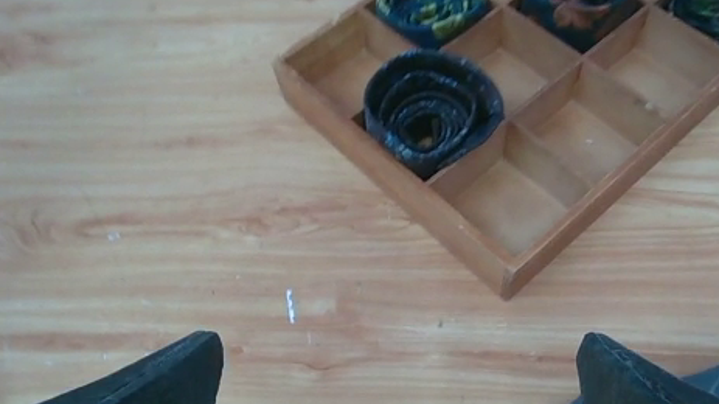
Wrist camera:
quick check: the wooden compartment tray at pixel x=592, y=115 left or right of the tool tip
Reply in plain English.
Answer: I'm going with right.
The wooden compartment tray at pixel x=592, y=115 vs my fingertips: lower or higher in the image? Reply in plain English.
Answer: The wooden compartment tray at pixel x=592, y=115 is higher in the image.
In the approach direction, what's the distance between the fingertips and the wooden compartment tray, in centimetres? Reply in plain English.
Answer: 32.7 cm.
